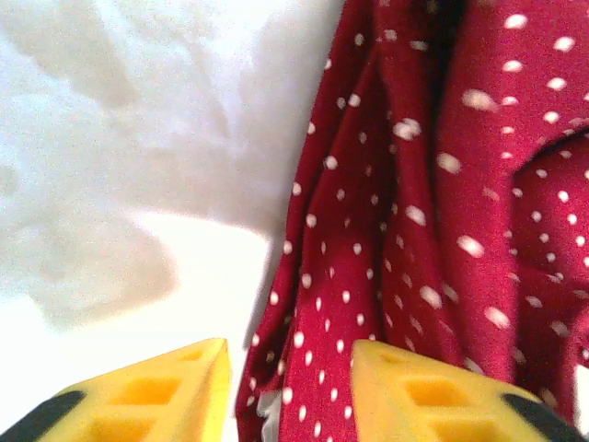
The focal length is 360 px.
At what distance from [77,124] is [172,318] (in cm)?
5.7

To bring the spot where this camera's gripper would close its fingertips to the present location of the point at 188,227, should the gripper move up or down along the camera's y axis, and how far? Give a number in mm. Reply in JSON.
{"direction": "up", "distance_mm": 33}

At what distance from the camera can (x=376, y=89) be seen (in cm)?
9.8

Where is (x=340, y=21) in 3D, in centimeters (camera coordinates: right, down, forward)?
(1.3, -5.3, 9.4)

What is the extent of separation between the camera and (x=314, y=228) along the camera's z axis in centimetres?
10.4

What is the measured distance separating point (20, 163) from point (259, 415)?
111mm

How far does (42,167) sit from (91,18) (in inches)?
1.26

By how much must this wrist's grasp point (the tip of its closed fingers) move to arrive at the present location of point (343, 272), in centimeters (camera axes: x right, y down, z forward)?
(1.7, -1.9, 2.3)

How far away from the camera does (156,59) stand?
80 mm

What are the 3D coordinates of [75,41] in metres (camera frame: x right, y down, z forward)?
(-0.043, -0.036, 0.072)

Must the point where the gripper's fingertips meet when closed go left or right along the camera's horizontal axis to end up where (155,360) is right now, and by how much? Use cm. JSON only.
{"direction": "left", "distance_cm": 2.9}

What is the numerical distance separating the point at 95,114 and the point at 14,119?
1.5 centimetres

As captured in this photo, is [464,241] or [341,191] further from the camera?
[341,191]

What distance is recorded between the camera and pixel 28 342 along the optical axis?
8.7 centimetres

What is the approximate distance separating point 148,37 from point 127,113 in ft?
0.06

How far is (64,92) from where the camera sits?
74mm

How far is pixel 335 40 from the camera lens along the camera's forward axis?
94mm

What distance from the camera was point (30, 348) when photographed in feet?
0.29

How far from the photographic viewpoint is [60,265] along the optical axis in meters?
0.09

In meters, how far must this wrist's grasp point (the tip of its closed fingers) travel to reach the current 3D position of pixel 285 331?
0.02

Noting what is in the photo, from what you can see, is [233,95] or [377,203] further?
[377,203]

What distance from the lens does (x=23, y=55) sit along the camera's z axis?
0.07m

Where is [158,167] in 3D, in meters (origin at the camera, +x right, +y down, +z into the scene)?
(-0.032, -0.014, 0.088)

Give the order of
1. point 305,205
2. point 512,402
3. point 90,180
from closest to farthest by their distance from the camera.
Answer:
point 512,402, point 90,180, point 305,205

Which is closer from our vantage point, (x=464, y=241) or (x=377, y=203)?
(x=464, y=241)

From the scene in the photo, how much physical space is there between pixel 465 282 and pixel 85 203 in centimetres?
8.9

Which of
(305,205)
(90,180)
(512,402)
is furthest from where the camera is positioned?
(305,205)
